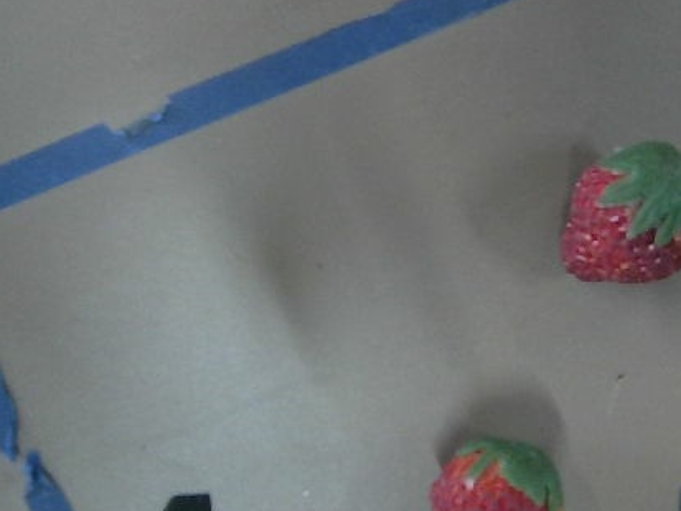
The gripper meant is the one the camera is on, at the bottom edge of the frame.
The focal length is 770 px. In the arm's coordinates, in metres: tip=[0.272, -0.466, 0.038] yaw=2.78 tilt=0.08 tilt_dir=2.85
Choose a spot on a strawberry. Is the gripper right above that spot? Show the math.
Strawberry: at (497, 496)
Going straight down, the gripper lands at: (416, 431)
Gap right in the picture ≈ 0.017 m
Gap up in the picture ≈ -0.009 m
Picture right, in the arm's axes = (cos(yaw), sin(yaw)) = (cos(2.78), sin(2.78)) = (-0.935, 0.354)
Picture up, in the arm's axes = (-sin(yaw), cos(yaw)) = (-0.354, -0.935)
Move = gap right × picture right + gap up × picture up = 0.017 × (-0.935, 0.354) + (-0.009) × (-0.354, -0.935) = (-0.013, 0.014) m
New position = tip + move = (0.272, -0.466) + (-0.013, 0.014) = (0.259, -0.452) m
Length of the move = √((-0.013)² + 0.014²) = 0.019 m
Lined up (within 0.02 m)? 0.019 < 0.02, so yes
